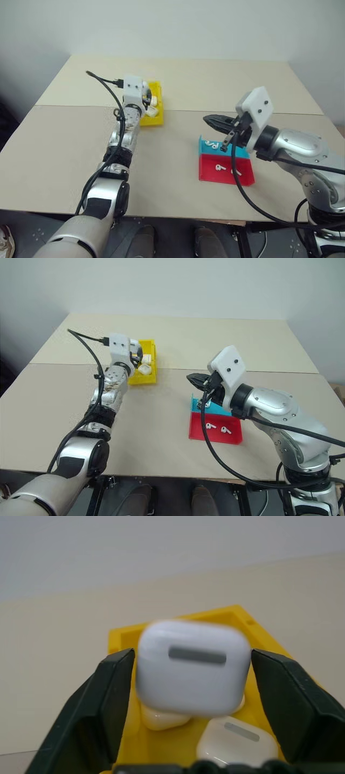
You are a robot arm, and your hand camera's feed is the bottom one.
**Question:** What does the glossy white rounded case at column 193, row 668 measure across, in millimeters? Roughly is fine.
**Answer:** Maybe 47 mm.

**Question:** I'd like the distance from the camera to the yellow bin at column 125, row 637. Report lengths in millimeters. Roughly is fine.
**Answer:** Its depth is about 175 mm.

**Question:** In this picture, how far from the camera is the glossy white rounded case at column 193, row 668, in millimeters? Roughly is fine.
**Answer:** I'd say 89 mm.

